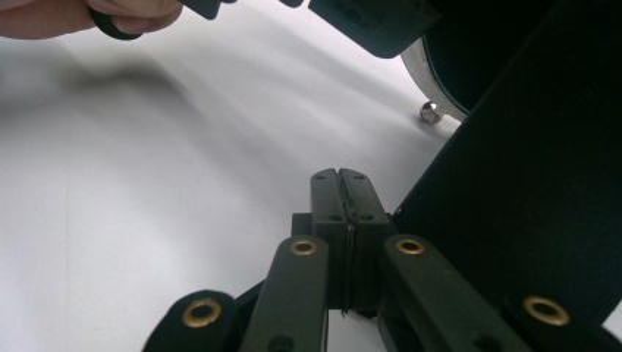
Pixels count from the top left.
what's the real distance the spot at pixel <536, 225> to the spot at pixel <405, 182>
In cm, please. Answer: Somewhere around 7.6 cm.
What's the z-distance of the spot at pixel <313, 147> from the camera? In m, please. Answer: Roughly 0.156 m from the viewpoint.
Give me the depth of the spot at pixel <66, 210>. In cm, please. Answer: Roughly 12.7 cm.
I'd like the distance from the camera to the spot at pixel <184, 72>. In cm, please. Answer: I'd estimate 18.5 cm.
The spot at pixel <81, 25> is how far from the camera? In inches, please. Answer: 5.9 in from the camera.
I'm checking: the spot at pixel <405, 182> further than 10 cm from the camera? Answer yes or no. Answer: Yes
